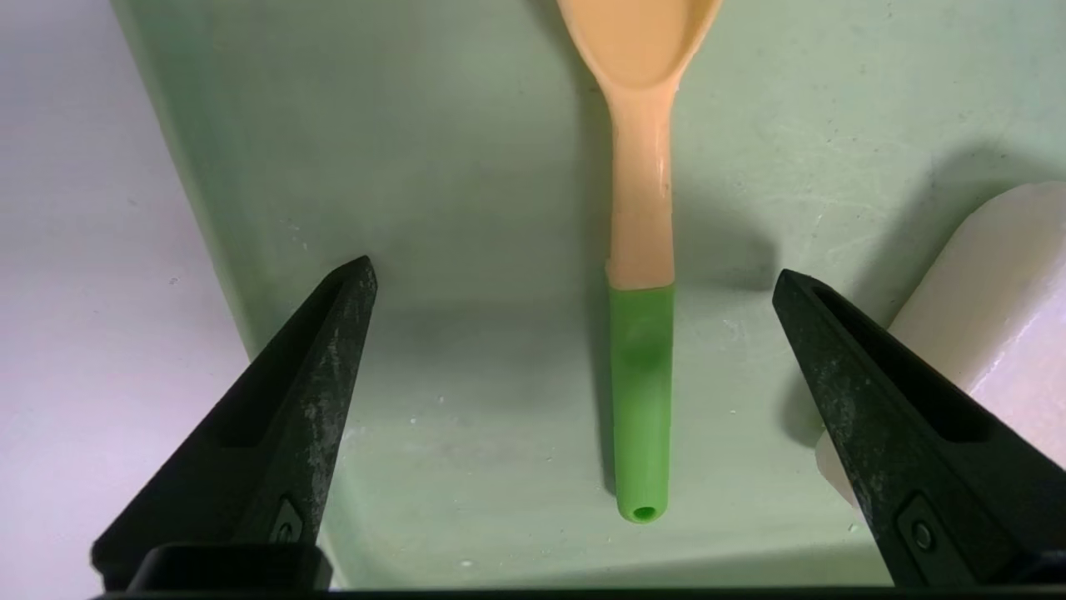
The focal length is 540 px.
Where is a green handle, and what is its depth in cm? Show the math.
Pixel: (640, 333)
Edges: (610, 404), (670, 404)
Apparent size = 670 - 610 = 60 px
Real size: about 1.3 cm
Distance from the camera = focal length * real size / apparent size = 540 * 1.3 / 60 = 11.7 cm
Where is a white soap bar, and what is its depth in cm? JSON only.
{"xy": [983, 275], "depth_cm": 10.9}
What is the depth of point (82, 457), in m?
0.136
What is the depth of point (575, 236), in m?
0.110
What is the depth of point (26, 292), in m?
0.114
